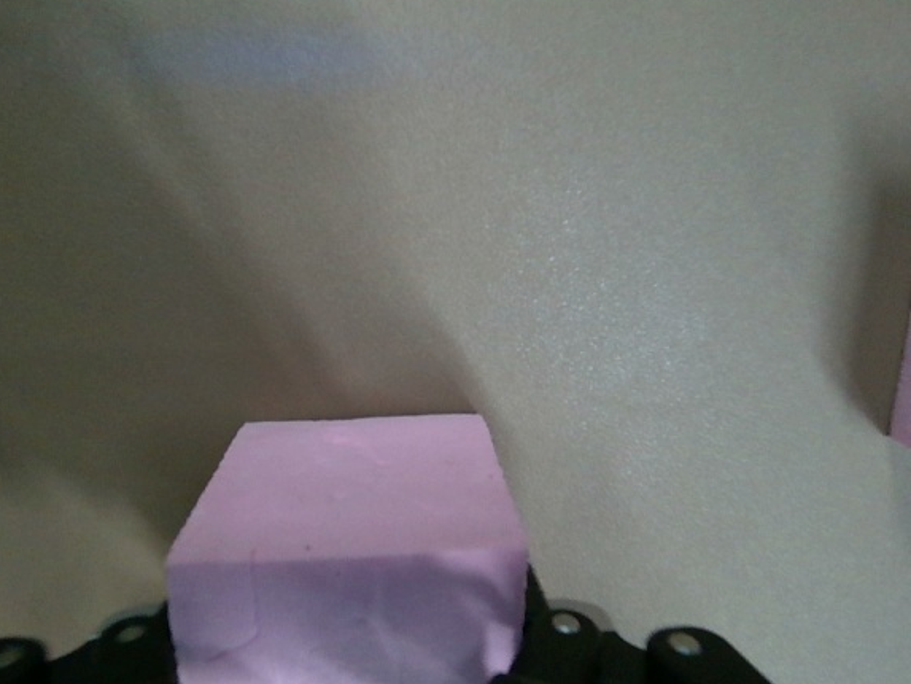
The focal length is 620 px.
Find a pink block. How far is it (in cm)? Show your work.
Pixel: (347, 562)
Opposite edges: (167, 564), (525, 564)
Size in the image = 525 - 167 = 358 px
Actual size ≈ 6.2 cm
Distance = focal length * actual size / size in the image = 620 * 6.2 / 358 = 10.7 cm
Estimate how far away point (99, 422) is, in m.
0.159
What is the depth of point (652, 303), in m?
0.158
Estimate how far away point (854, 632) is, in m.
0.188
